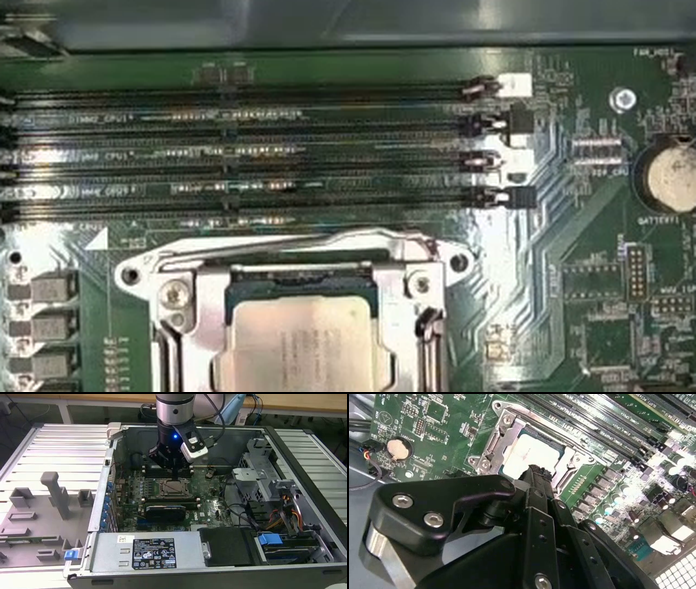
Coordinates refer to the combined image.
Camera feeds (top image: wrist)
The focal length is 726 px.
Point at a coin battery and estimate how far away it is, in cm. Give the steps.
Pixel: (680, 172)
Edges: (674, 136), (674, 212)
Size in pixels = 212 − 136 = 76 px
Actual size ≈ 2.2 cm
Distance = focal length × actual size ÷ size in pixels = 726 × 2.2 ÷ 76 = 21.0 cm
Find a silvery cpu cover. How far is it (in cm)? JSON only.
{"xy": [188, 372], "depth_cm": 19.9}
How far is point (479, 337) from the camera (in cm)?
21.1
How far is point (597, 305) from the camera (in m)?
0.214
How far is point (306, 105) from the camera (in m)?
0.207
